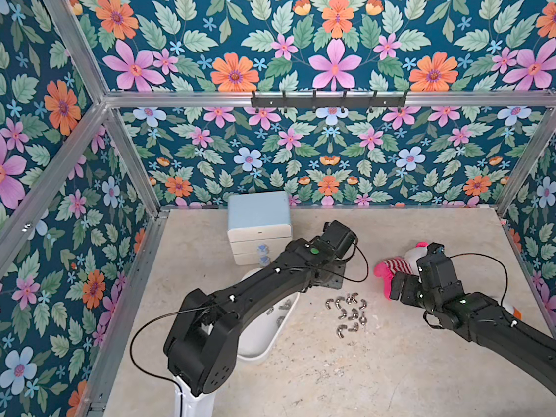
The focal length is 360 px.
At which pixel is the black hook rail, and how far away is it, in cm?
(313, 101), 93.7 cm
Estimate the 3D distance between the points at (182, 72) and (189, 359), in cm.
72.7
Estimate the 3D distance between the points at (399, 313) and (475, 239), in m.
0.382
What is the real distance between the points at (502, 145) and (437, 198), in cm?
25.3
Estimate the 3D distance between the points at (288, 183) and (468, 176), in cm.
58.1
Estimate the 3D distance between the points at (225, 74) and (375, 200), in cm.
61.9
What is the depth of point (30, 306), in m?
0.746
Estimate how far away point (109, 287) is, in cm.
102.9
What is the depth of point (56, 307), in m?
0.820
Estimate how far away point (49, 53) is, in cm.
78.4
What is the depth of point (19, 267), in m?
0.717
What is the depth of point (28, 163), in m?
0.737
